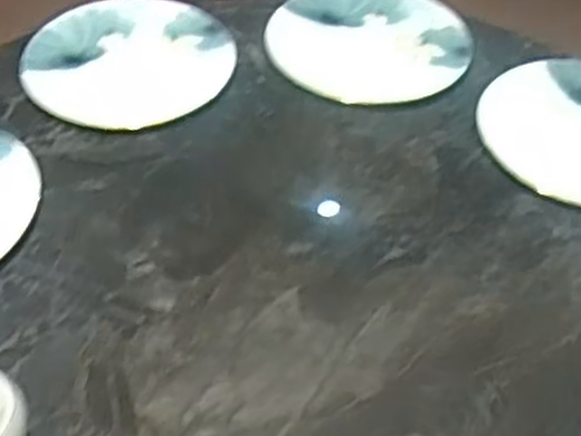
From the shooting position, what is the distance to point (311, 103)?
1.14 meters

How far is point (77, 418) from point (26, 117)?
1.480 ft

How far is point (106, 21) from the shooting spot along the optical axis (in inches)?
48.02

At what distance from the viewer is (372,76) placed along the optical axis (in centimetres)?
119.1

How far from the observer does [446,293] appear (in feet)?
3.03

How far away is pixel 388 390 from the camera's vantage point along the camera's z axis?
2.789 feet

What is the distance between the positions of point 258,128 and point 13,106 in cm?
32.0

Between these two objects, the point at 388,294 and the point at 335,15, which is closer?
the point at 388,294

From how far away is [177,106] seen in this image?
1.13 metres

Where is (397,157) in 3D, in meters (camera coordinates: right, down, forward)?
(0.131, -0.075, 1.071)

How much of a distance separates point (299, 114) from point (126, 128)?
8.83 inches

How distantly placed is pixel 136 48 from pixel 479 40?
47.9 cm

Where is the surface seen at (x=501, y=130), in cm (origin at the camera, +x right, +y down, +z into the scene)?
(27.5, -11.5, 114.4)

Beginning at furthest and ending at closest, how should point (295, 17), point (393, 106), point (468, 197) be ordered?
point (295, 17), point (393, 106), point (468, 197)

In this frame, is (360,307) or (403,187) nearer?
(360,307)

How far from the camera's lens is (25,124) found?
1.08 m

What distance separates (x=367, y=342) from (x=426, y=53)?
49.3 cm

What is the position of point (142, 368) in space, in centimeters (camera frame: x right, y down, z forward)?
(-14.5, 14.7, 84.8)

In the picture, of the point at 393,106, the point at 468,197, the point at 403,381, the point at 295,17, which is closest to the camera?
the point at 403,381

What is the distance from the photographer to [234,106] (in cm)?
112.5

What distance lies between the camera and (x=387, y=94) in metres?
1.17

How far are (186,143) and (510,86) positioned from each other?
0.44m

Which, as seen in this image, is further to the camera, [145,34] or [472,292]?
[145,34]
